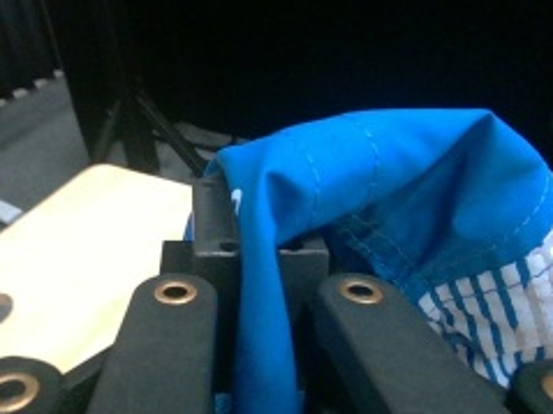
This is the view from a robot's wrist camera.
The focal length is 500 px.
farther from camera: the blue cloth near 417,197 or point 406,77? Answer in a sentence. Point 406,77 is further away.
Order point 1,197 and point 10,153 by distance to the camera: which is closest? Answer in a sentence. The closer one is point 1,197.
Need to know if point 288,401 is further from the camera than point 156,234. Return a boolean. false
please estimate depth for point 396,209
Answer in a sentence. I'd estimate 0.110m.
Can you tell how far point 21,142 is from the camera? Answer in a sentence. Point 21,142 sits about 1.953m away.
